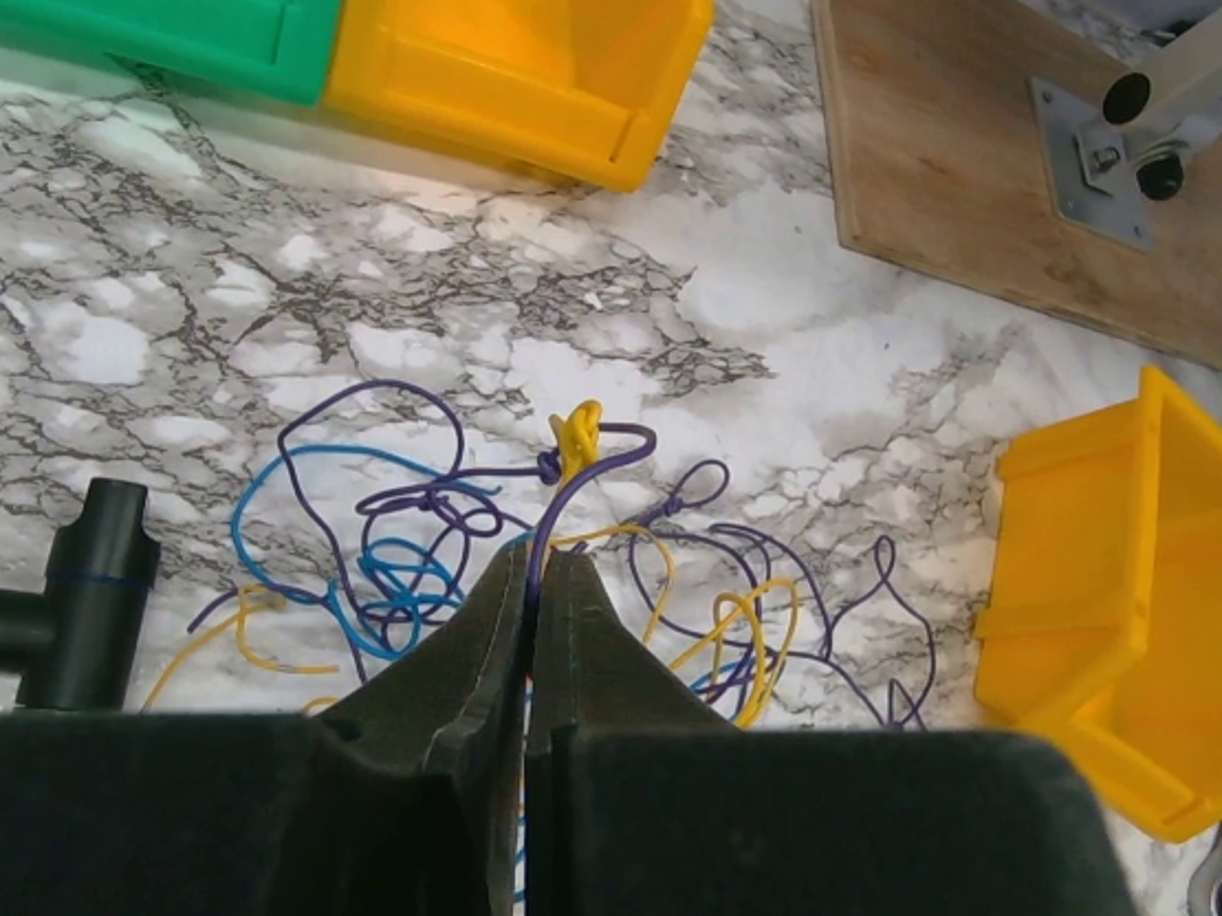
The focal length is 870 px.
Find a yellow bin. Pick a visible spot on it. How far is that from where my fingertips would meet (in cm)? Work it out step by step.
Where the fingertips would meet: pixel (545, 575), depth ≈ 14.9 cm
Yellow bin: pixel (1132, 619), depth ≈ 33.3 cm
Forward = object depth - fingertip depth = 33.3 - 14.9 = 18.4 cm
Right of the fingertips ≈ 22.1 cm
Down from the fingertips ≈ 4.1 cm
Distance = sqrt(forward^2 + right^2 + down^2) = sqrt(18.4^2 + 22.1^2 + 4.1^2) = 29.0 cm
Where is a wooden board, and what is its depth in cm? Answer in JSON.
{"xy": [932, 53], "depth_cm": 48.6}
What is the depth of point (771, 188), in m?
0.408
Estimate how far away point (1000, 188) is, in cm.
48.6
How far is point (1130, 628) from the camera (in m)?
0.331
